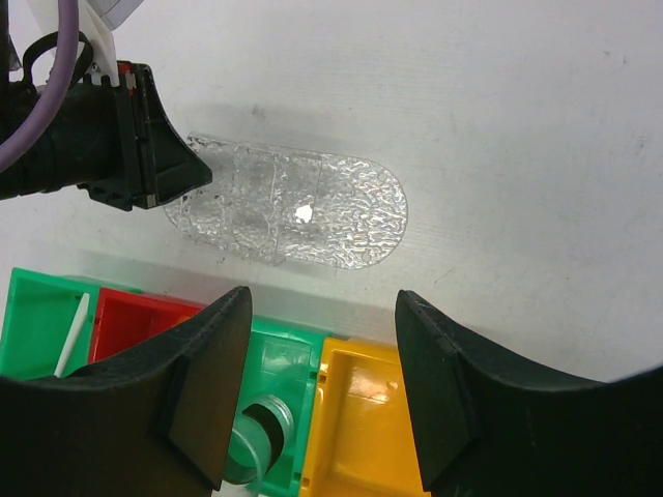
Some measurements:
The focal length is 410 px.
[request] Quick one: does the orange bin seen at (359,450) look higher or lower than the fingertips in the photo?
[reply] Lower.
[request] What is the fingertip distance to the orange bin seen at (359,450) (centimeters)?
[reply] Roughly 32.3 centimeters.
